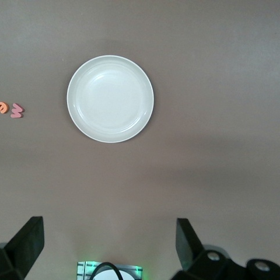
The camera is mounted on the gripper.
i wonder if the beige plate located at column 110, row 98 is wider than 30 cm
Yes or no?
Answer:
No.
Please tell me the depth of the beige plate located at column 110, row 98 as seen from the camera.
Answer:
Approx. 53.3 cm.
